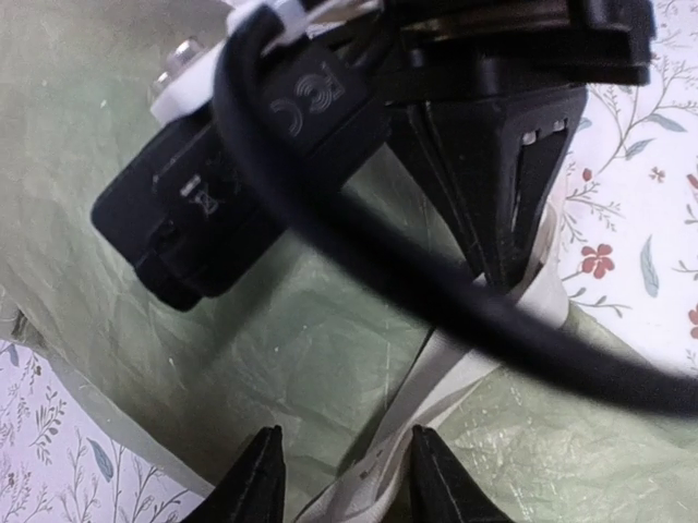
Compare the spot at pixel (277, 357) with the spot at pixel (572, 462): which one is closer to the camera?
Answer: The spot at pixel (572, 462).
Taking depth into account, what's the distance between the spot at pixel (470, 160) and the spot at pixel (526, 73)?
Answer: 2.7 cm.
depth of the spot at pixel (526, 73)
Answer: 7.2 cm.
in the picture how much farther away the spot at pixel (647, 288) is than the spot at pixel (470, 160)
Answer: 3.9 cm.
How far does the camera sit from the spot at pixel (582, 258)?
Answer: 14.5 cm.
